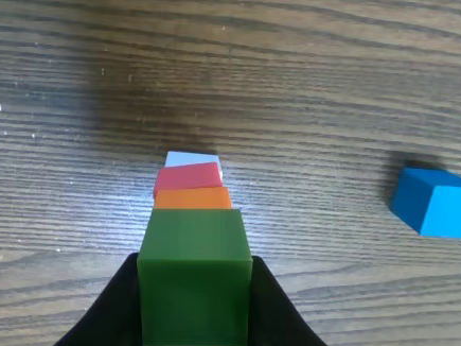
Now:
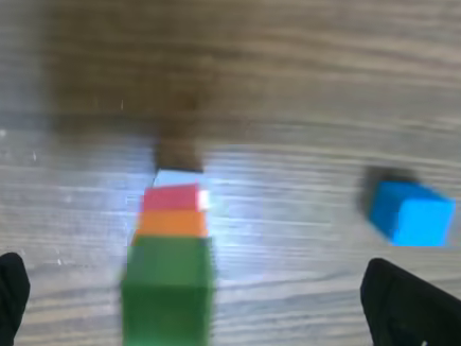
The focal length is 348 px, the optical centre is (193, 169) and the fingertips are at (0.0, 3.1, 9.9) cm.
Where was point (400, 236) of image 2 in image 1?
[424, 225]
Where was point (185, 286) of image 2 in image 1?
[216, 260]
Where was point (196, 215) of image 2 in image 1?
[220, 190]
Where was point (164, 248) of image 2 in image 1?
[187, 222]
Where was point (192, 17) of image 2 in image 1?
out of view
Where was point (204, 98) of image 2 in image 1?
[217, 72]
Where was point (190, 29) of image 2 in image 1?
out of view
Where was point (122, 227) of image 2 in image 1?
[127, 212]
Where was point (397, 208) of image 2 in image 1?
[424, 195]
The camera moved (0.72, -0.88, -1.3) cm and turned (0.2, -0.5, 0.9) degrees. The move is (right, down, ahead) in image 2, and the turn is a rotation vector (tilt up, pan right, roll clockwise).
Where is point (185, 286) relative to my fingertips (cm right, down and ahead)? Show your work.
Match in image 1: (216, 260)
Lens distortion: small
Corrected for the turn = (216, 260) rotated by (-0.2, 0.5, -0.9) degrees = (221, 261)
Parallax in x = 221 − 185 = 36 px
Pixels from centre = 221 − 193 = 28 px
Depth = (focal length × move right − pixels from centre × move ahead) ÷ parallax = (348 × 0.72 − 28 × (-1.3)) ÷ 36 = (250.56 − (-36.4)) ÷ 36 = 286.96 ÷ 36 = 8.0 cm
Right of the camera = (x − centre x) × depth ÷ focal length = (185 − 193) × 8.0 ÷ 348 = -0.2 cm
Down from the camera = (y − centre y) × depth ÷ focal length = (286 − 169) × 8.0 ÷ 348 = 2.7 cm
From the fingertips = (right, down, depth) − fingertips = (-0.2, 2.7, 8.0) − (0.0, 3.1, 9.9) = (-0.2, -0.4, -1.9) cm
If I closed now, would that point be between the fingertips? maybe
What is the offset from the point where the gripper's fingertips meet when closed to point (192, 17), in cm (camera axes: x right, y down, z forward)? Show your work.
Match in image 1: out of view, so can't triangulate
Depth by eye ≈ 16.9 cm
Right of the camera = (x − centre x) × depth ÷ focal length = (192 − 193) × 16.9 ÷ 348 = 0.0 cm
Down from the camera = (y − centre y) × depth ÷ focal length = (17 − 169) × 16.9 ÷ 348 = -7.4 cm
From the fingertips = (right, down, depth) − fingertips = (0.0, -7.4, 16.9) − (0.0, 3.1, 9.9) = (0.0, -10.5, 7.0) cm
If I closed now, would that point be between the fingertips? no
